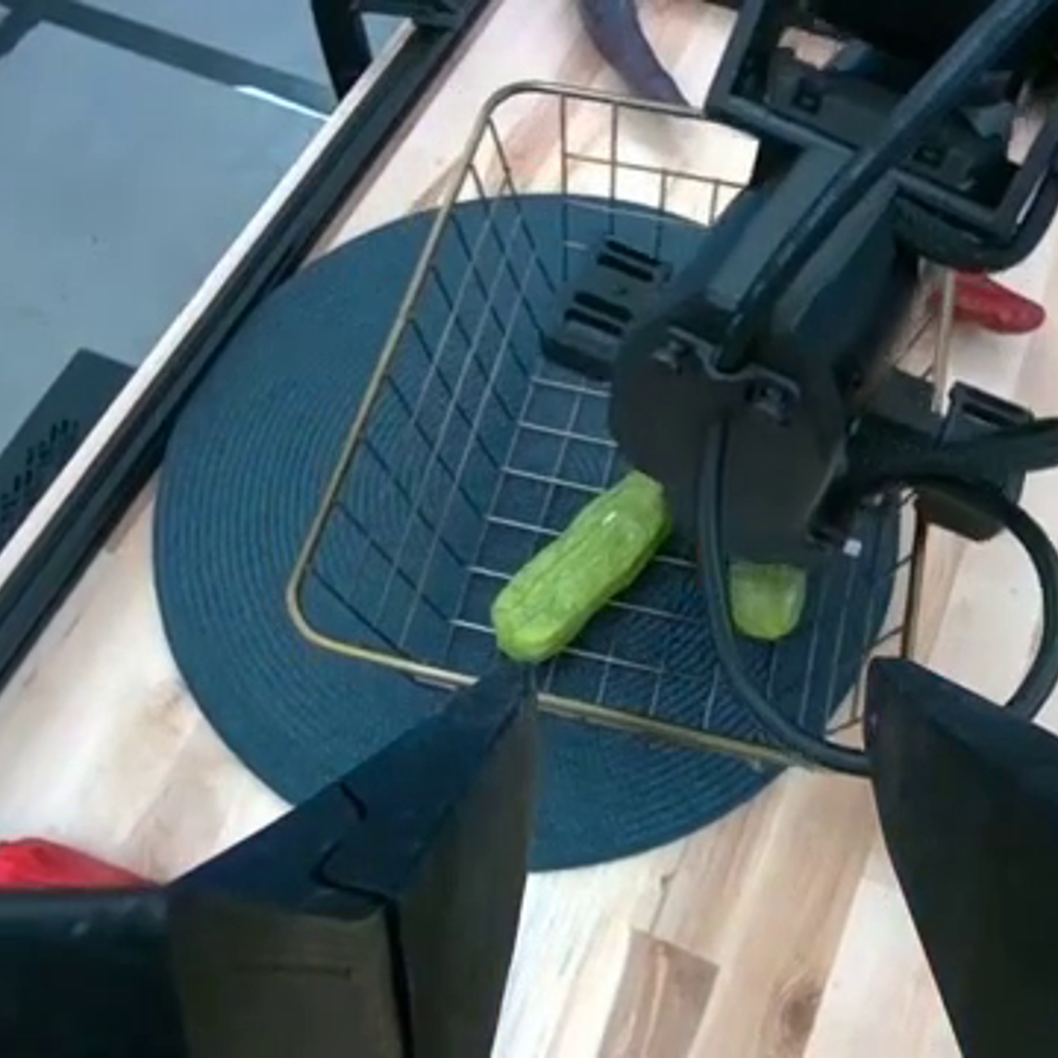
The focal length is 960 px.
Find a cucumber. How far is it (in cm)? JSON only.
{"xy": [592, 559], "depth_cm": 44.0}
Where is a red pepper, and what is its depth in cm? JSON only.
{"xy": [24, 865], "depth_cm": 39.1}
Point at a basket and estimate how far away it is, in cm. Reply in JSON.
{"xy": [480, 456], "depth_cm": 50.4}
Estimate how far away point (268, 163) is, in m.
1.681
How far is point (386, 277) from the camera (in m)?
0.547
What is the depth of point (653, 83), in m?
0.592
